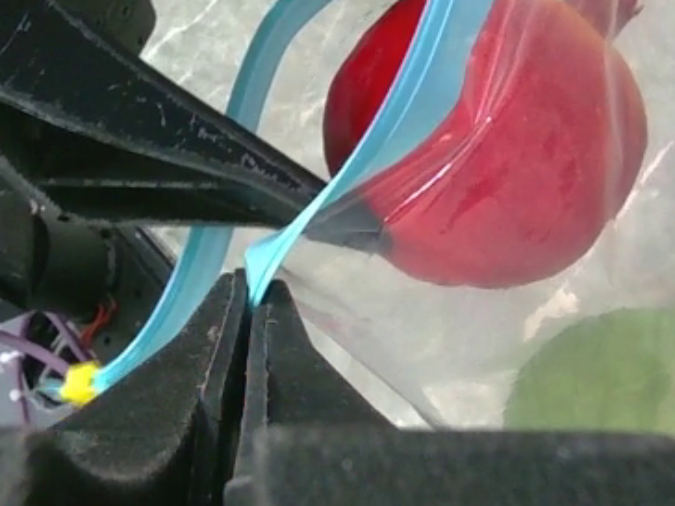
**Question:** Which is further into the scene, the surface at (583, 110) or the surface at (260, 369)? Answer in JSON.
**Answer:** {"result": "surface at (583, 110)"}

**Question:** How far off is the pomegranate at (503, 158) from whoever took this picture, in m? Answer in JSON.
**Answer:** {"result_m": 0.16}

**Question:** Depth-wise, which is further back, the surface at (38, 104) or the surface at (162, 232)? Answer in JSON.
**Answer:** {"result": "surface at (162, 232)"}

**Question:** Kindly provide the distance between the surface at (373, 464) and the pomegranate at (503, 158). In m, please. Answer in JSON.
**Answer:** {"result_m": 0.13}

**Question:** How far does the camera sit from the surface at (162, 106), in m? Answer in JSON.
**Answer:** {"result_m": 0.15}

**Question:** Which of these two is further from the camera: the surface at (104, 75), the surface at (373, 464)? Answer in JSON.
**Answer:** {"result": "surface at (104, 75)"}

